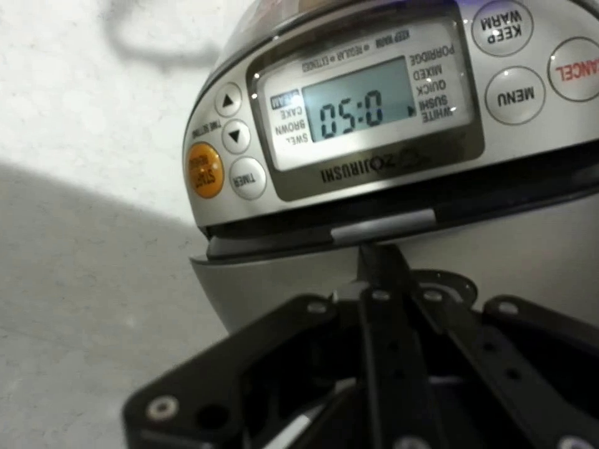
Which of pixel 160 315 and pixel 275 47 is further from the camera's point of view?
pixel 160 315

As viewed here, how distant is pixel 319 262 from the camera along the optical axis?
182 millimetres

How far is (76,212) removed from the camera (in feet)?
1.562

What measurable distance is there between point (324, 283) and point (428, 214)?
0.161ft

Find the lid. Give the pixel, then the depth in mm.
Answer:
[554,269], 173 mm

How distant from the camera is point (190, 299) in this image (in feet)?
1.842

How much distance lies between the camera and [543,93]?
163 mm

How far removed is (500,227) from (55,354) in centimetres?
67.6

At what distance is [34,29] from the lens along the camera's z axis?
0.343 m

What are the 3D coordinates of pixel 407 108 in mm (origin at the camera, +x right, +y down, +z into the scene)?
(41, -44, 174)

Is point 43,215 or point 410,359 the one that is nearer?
point 410,359

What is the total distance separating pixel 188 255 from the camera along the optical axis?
50.6 cm

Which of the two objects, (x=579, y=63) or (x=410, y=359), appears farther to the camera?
(x=579, y=63)

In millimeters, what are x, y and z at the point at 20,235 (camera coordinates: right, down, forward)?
(-312, 12, 511)

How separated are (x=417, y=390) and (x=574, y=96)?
13.4cm

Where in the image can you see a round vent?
[452, 280]

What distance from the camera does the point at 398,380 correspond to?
87 mm

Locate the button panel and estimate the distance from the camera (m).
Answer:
(422, 106), 0.173 m

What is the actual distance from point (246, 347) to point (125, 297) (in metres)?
0.516

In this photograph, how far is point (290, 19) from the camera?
18.8 cm
